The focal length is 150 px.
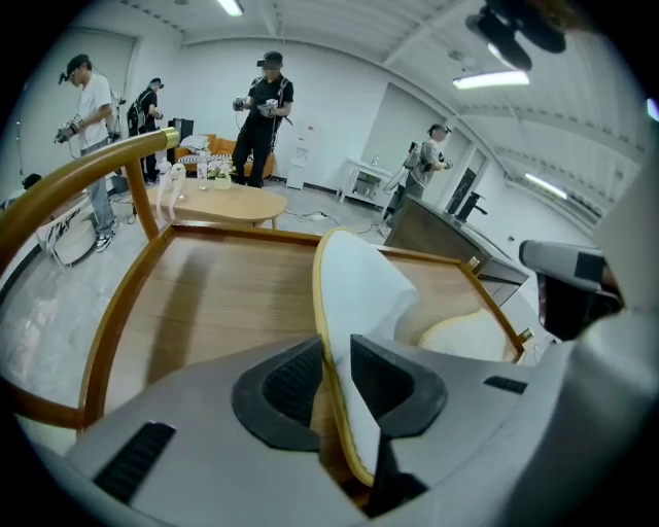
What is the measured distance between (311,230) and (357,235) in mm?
587

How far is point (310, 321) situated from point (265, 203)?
0.86m

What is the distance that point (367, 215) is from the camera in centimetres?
256.9

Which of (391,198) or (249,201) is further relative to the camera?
(391,198)

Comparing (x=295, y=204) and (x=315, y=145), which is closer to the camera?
(x=295, y=204)

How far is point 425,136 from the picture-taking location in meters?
2.44

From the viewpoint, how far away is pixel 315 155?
2.52 meters

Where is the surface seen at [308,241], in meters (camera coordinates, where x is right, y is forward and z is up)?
(-0.038, 0.231, 0.030)

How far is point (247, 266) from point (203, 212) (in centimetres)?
69.4

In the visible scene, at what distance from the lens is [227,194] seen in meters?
0.79

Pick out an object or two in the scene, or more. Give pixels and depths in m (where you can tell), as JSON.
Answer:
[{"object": "white slipper", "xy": [355, 288]}, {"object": "wooden worktop", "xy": [206, 299], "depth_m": 0.133}]

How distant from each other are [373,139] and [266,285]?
11.046 feet

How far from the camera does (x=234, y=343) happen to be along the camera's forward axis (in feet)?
0.38

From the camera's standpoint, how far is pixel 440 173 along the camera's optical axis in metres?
2.98

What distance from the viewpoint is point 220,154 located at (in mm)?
2003

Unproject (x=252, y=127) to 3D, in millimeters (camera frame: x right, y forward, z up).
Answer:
(-783, 1123, 1302)

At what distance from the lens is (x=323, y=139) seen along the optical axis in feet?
7.69

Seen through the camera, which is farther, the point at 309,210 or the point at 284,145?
the point at 284,145
